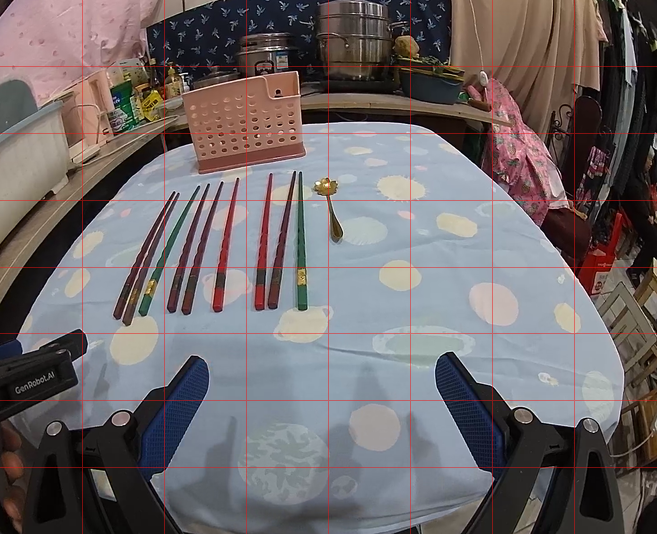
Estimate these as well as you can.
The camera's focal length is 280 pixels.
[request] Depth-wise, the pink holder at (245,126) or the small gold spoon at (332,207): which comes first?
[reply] The small gold spoon.
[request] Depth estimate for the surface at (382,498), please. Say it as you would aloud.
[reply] Eleven centimetres.
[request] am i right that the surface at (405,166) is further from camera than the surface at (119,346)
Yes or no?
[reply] Yes.
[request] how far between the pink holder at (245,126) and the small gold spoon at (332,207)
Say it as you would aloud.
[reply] Twenty-two centimetres.
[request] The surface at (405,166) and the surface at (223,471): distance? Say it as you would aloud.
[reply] Forty-two centimetres.
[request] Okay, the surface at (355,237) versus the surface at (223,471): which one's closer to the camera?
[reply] The surface at (223,471).
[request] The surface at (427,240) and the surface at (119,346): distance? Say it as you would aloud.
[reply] Thirty centimetres.
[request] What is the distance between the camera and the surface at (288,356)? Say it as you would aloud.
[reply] Eighteen centimetres.
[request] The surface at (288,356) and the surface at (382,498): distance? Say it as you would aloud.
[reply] Eleven centimetres.
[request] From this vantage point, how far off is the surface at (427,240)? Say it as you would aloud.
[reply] Twenty-six centimetres.
